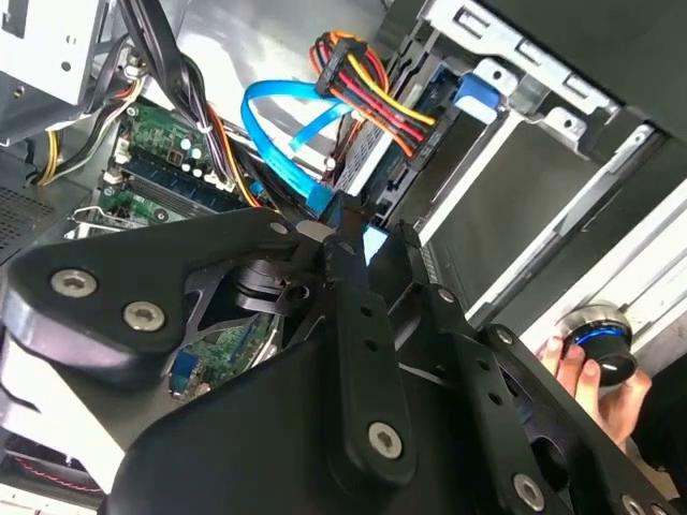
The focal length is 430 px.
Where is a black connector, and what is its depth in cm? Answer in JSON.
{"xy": [347, 45], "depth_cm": 16.1}
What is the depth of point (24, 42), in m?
0.152
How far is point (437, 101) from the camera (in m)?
0.172
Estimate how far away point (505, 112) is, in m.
0.172
